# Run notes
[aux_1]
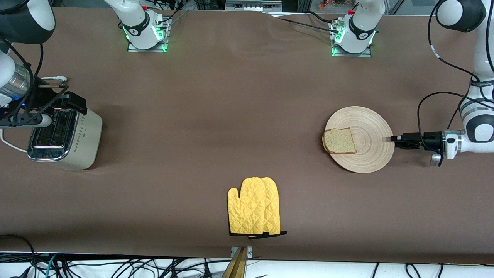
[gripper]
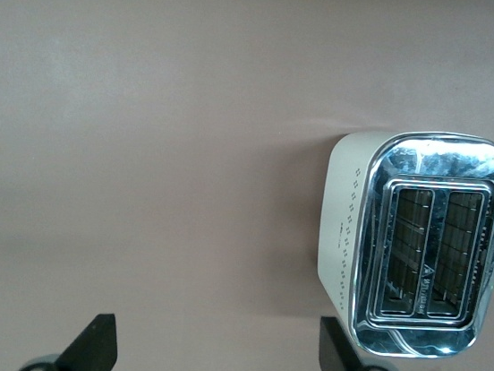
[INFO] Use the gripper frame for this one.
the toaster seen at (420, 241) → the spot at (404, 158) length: 0.091 metres.
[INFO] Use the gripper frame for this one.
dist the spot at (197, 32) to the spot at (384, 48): 0.267 metres.
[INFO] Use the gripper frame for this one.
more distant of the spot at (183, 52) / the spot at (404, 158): The spot at (183, 52).
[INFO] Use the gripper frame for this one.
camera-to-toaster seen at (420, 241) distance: 0.363 metres.
